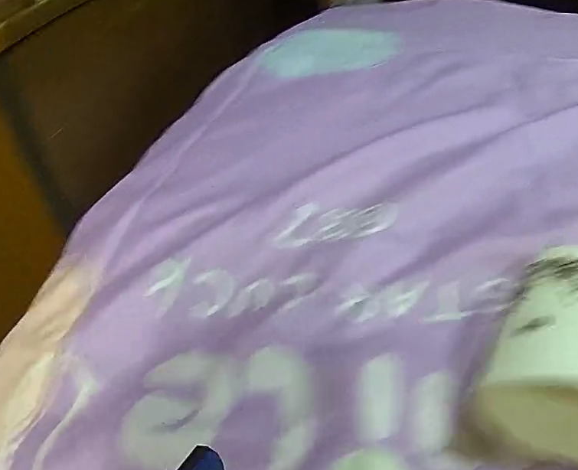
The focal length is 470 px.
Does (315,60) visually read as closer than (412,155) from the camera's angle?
No

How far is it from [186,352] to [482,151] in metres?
0.218

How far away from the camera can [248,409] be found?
18.7 cm

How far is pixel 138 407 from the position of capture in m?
0.198

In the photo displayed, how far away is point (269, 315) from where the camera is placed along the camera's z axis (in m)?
0.223

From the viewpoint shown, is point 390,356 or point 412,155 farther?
point 412,155

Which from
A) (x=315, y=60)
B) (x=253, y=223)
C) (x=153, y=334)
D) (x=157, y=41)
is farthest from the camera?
(x=157, y=41)

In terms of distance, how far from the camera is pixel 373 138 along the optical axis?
325mm

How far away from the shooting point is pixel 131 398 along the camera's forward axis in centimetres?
20.2

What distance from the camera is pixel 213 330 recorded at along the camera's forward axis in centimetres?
22.4

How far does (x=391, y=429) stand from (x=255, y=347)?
0.243 ft

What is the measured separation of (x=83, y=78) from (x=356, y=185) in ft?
0.910

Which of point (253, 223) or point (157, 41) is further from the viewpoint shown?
point (157, 41)

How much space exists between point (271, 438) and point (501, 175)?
203mm

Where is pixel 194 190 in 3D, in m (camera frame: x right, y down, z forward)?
(-0.065, -0.031, 0.317)

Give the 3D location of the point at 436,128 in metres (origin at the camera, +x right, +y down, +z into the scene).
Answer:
(0.100, -0.078, 0.317)

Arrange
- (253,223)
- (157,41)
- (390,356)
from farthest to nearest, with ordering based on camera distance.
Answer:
(157,41), (253,223), (390,356)

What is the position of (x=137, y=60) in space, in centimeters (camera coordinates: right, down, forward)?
(-17.6, -19.5, 48.2)

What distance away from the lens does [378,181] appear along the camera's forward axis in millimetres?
280

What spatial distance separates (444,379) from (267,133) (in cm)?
24.3

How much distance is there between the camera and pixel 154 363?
0.216m

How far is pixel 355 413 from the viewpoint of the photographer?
0.176 metres

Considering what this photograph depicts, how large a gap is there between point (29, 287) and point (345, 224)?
31.2 centimetres
